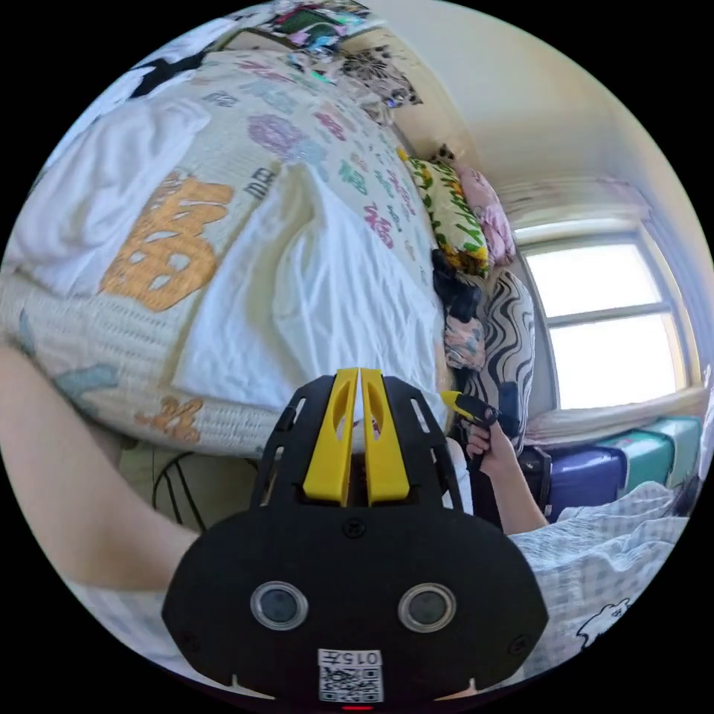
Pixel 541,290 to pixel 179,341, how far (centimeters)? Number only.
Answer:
235.9
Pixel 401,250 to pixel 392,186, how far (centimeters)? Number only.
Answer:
36.1
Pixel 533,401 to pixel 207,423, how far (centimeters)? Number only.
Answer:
164.4
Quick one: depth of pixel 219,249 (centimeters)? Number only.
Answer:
17.7
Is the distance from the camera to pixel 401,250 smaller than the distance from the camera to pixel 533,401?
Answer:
yes
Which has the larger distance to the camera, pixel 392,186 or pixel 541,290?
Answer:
pixel 541,290
